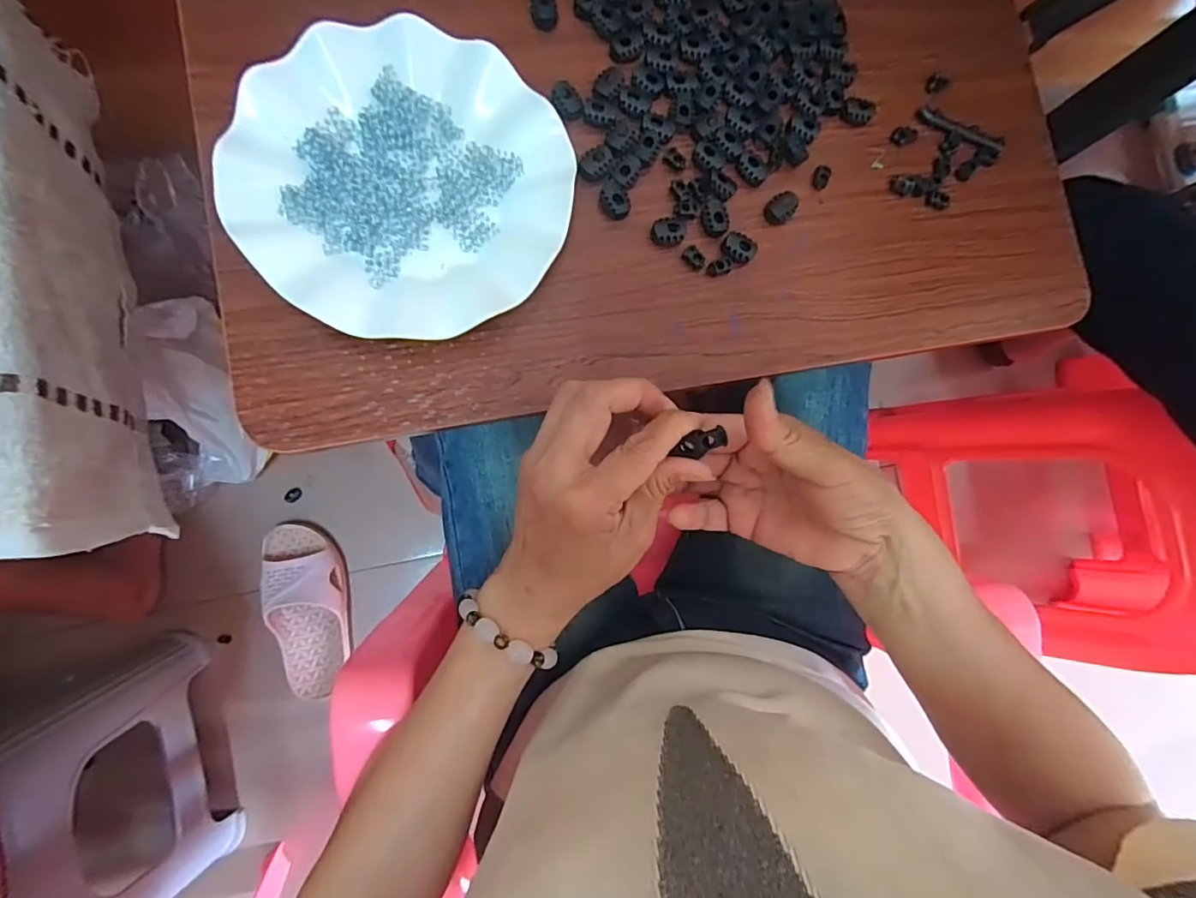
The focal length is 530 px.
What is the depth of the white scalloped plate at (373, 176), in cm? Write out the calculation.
Endpoints: (212, 171), (577, 171)
Actual size ≈ 21.0 cm
Size in pixels = 577 − 212 = 365 px
Distance from the camera = focal length × actual size ÷ size in pixels = 530 × 21.0 ÷ 365 = 30.5 cm
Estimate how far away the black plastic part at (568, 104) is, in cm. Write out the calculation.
Endpoints: (555, 83), (580, 118)
Actual size ≈ 2.7 cm
Size in pixels = √((580 − 555)² + (118 − 83)²) = 43 px
Distance from the camera = focal length × actual size ÷ size in pixels = 530 × 2.7 ÷ 43 = 33.3 cm
